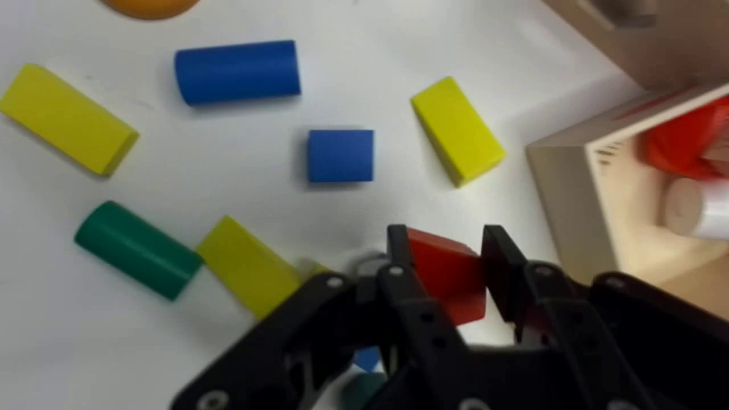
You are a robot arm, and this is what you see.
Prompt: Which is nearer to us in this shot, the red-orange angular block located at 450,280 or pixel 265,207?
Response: Going with the red-orange angular block located at 450,280.

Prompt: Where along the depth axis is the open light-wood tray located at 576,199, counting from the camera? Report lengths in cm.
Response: It's roughly 23.2 cm from the lens.

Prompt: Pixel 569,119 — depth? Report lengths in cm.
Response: Its depth is about 26.5 cm.

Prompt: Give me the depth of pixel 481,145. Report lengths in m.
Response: 0.240 m.

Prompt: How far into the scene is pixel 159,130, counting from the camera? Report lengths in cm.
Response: It's about 23.3 cm away.

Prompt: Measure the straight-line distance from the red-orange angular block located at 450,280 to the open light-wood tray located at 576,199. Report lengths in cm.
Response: My estimate is 11.2 cm.

